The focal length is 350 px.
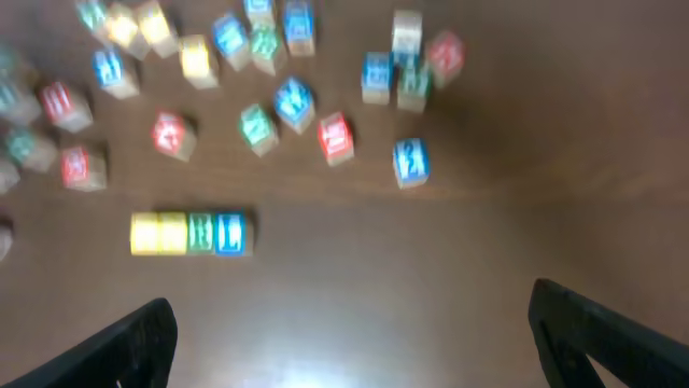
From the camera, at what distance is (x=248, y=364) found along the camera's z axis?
0.357 meters

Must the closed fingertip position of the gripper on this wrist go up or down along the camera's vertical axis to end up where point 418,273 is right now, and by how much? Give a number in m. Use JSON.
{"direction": "down", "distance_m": 0.048}

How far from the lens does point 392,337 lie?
1.149 feet

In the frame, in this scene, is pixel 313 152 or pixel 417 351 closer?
pixel 417 351

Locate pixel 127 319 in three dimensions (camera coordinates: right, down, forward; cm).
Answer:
(-4.9, 2.9, 8.0)

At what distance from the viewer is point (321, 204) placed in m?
0.381

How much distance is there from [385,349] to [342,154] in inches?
7.97

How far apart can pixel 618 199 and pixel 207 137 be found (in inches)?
17.72

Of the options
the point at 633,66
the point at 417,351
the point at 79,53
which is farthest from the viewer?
the point at 79,53

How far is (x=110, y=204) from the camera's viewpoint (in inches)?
15.74

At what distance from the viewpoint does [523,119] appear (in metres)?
0.380

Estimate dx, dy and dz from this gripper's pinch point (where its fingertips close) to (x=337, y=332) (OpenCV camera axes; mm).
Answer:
(-3, 108, 261)

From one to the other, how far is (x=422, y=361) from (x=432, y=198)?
0.164 m

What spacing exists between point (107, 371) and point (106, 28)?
475 millimetres

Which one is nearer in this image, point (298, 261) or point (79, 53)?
point (298, 261)

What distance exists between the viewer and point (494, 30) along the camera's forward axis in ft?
1.317

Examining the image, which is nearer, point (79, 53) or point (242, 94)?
point (242, 94)

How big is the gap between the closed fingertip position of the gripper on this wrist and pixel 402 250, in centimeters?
27.9

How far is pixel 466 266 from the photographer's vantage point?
357 mm

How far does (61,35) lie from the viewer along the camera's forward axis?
0.448 meters

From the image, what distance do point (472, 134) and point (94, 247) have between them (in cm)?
44.1

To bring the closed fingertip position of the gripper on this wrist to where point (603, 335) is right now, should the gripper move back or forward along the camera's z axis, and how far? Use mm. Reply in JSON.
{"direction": "back", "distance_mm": 27}

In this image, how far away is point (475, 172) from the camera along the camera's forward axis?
1.226 ft

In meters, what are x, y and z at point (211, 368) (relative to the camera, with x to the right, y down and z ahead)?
(-0.134, 0.182, 0.359)

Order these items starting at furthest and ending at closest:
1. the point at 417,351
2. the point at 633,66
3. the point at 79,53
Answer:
1. the point at 79,53
2. the point at 633,66
3. the point at 417,351

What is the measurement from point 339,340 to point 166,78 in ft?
1.197

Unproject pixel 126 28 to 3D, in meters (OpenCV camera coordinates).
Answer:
(-0.251, -0.192, 0.405)
